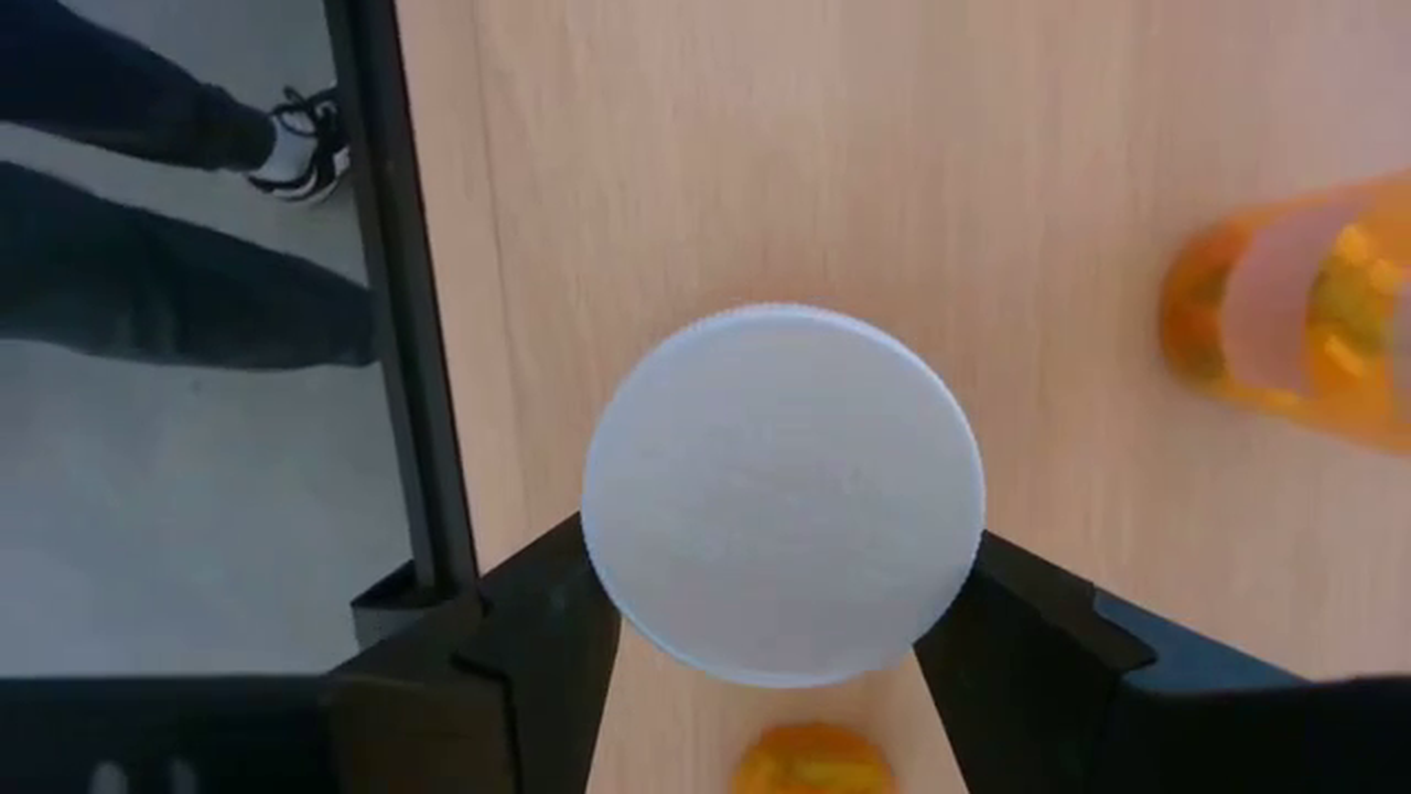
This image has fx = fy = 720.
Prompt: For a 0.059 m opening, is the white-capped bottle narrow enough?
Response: yes

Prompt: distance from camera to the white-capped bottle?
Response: 0.076 m

